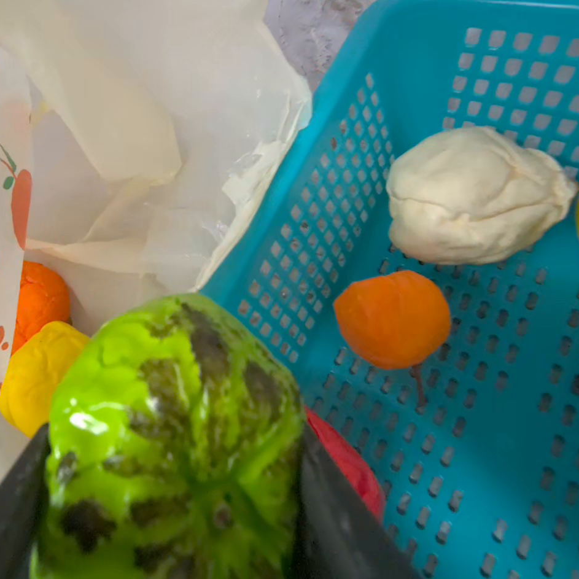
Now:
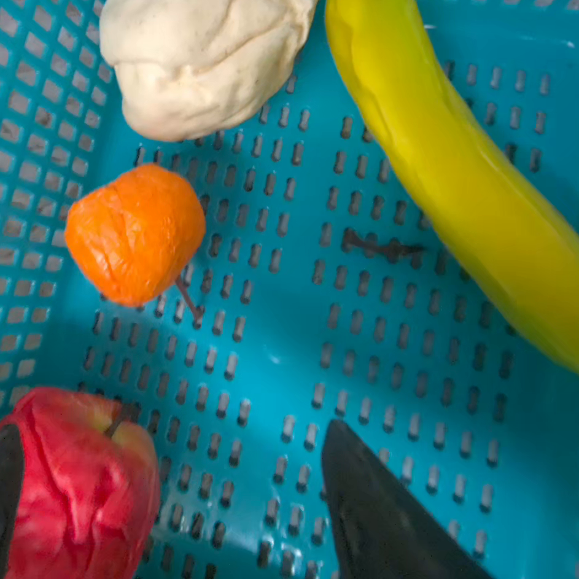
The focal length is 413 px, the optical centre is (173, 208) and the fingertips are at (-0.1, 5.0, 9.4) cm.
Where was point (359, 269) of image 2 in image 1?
out of view
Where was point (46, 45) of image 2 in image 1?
[352, 176]
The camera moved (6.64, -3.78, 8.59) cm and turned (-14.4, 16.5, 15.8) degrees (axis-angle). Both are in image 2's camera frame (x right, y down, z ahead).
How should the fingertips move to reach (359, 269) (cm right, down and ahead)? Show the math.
Match in image 1: out of view, so can't triangulate
Estimated depth ≈ 17.1 cm
Right of the camera = (x − centre x) × depth / focal length = (359 − 173) × 17.1 / 413 = 7.7 cm
Down from the camera = (y − centre y) × depth / focal length = (269 − 208) × 17.1 / 413 = 2.5 cm
Offset = (right, down, depth) − fingertips = (7.7, 2.5, 17.1) − (-0.1, 5.0, 9.4) = (7.8, -2.5, 7.7) cm
Between the fingers? no
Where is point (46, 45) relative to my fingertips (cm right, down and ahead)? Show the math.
Match in image 1: (352, 176)
Lens distortion: small
With the camera's turn undone = (352, 176) rotated by (14.4, -16.5, -15.8) degrees = (202, 42)
Parallax in x = 202 − 46 = 156 px
Pixels from centre = 202 − 173 = 29 px
Depth = (focal length × move right − pixels from centre × move ahead) / parallax = (413 × 6.64 − 29 × 8.59) / 156 = (2742.32 − 249.11) / 156 = 2493.21 / 156 = 16.0 cm
Right of the camera ≈ -4.9 cm
Down from the camera ≈ -5.9 cm
Offset = (right, down, depth) − fingertips = (-4.9, -5.9, 16.0) − (-0.1, 5.0, 9.4) = (-4.8, -10.9, 6.6) cm
Between the fingers? no
